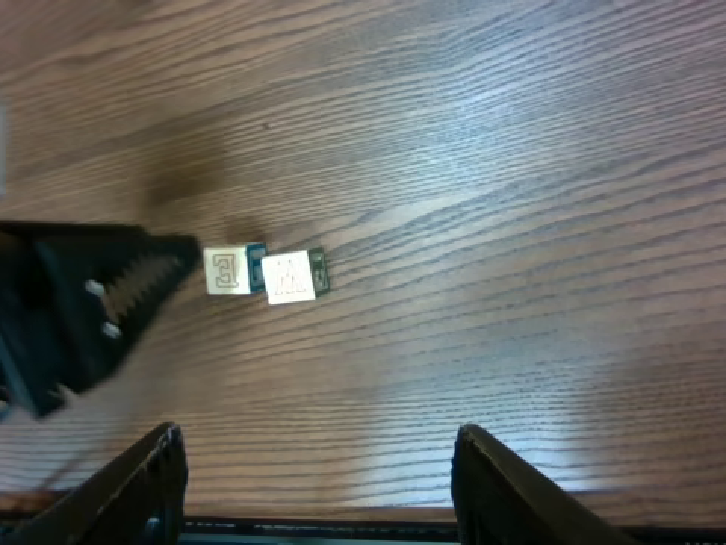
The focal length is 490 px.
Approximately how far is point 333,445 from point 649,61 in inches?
11.34

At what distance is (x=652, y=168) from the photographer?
26.6cm

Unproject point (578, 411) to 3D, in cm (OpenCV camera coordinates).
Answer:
(12.2, 7.9, 29.2)

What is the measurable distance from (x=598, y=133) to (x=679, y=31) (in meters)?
0.058

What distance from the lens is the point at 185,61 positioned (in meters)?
0.319

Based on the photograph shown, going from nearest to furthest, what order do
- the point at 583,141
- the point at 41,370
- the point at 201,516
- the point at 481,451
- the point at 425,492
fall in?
1. the point at 481,451
2. the point at 41,370
3. the point at 583,141
4. the point at 425,492
5. the point at 201,516

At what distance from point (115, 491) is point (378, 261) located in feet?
0.824

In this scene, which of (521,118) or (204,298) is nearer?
(521,118)

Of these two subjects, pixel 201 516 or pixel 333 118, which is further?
pixel 201 516

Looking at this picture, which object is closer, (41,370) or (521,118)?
(41,370)

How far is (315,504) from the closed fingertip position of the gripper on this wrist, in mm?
283

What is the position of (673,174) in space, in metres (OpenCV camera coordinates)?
(0.157, -0.050, 0.264)

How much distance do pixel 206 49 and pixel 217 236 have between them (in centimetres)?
12.5

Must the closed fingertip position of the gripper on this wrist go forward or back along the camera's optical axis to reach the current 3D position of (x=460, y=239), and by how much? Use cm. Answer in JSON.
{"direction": "forward", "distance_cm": 20.0}

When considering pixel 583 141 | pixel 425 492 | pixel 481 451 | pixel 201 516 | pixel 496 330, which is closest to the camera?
pixel 481 451

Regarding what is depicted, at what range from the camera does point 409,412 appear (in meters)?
0.318

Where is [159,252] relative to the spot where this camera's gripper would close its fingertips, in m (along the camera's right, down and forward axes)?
(-0.091, -0.044, 0.138)

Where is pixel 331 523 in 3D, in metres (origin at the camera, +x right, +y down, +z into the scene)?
(-0.022, 0.176, 0.344)

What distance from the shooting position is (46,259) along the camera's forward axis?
181 mm

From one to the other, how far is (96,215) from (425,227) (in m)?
0.247

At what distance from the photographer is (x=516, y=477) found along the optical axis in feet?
0.238

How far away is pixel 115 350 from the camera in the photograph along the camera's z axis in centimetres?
20.7

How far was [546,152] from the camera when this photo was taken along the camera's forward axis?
0.277m

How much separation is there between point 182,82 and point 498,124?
0.681 ft

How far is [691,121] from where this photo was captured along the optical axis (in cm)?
25.9

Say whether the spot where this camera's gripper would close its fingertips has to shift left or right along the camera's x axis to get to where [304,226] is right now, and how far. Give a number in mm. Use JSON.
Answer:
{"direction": "left", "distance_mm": 29}

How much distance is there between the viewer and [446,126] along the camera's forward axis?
0.941 ft
